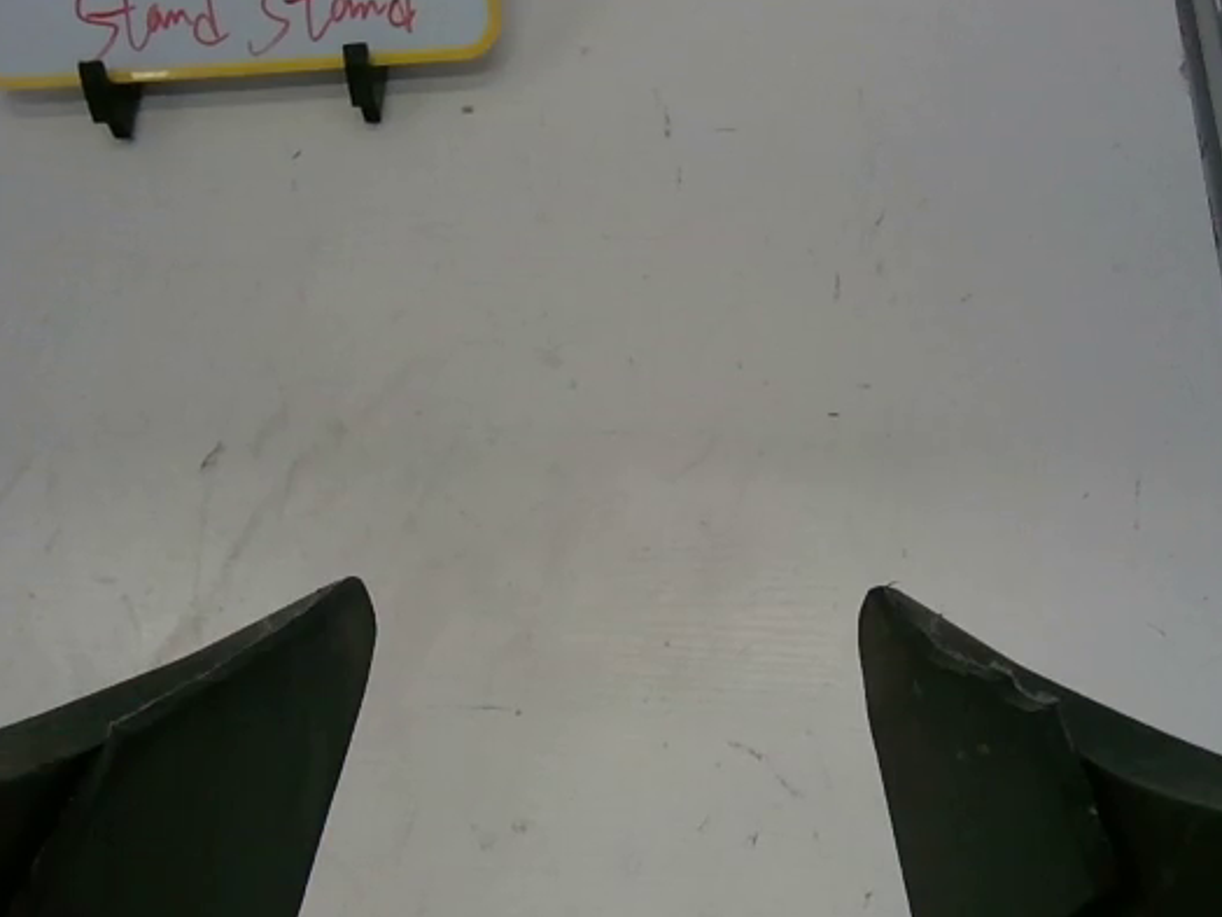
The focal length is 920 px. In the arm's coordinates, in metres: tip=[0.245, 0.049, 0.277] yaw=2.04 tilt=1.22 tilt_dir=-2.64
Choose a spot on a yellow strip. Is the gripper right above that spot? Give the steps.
Yellow strip: pixel (481, 47)
Where the gripper would land: (688, 740)
Offset right in the picture ≈ -0.108 m
Offset up in the picture ≈ 0.354 m
Picture right, in the arm's axes = (cos(yaw), sin(yaw)) = (cos(2.04), sin(2.04)) = (-0.452, 0.892)
Picture up, in the arm's axes = (-sin(yaw), cos(yaw)) = (-0.892, -0.452)
Move = offset right * picture right + offset up * picture up = -0.108 * (-0.452, 0.892) + 0.354 * (-0.892, -0.452) = (-0.267, -0.256) m
Goal = tip + move = (0.245, 0.049) + (-0.267, -0.256) = (-0.022, -0.207) m
Length of the move = sqrt((-0.267)^2 + (-0.256)^2) = 0.370 m
Lined up (within 0.02 m)? 0.370 >= 0.02, so no
